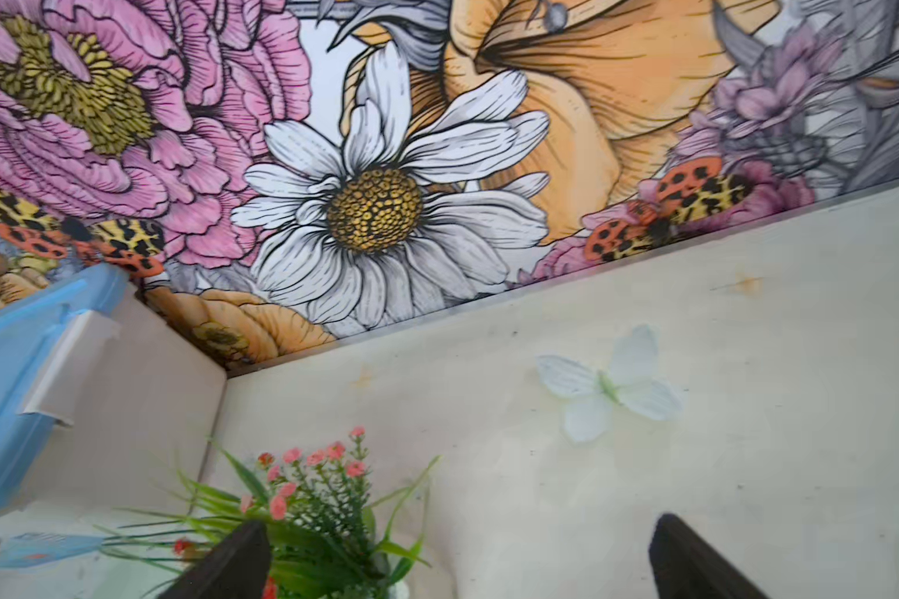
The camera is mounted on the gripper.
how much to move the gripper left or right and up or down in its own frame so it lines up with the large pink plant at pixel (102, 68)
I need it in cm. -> It's 24 cm to the left and 11 cm up in the gripper's frame.
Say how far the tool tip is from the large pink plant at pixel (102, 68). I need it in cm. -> 36 cm, roughly.
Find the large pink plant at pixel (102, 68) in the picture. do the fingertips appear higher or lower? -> In the picture, the fingertips appear lower than the large pink plant at pixel (102, 68).
